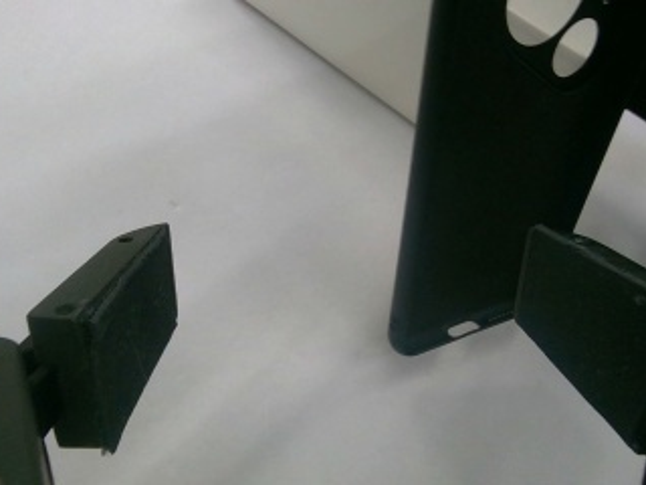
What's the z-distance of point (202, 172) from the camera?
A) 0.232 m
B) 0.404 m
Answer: A)
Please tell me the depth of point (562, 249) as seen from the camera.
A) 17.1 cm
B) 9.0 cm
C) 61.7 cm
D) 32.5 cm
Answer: B)
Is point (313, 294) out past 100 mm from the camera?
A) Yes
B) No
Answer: A)
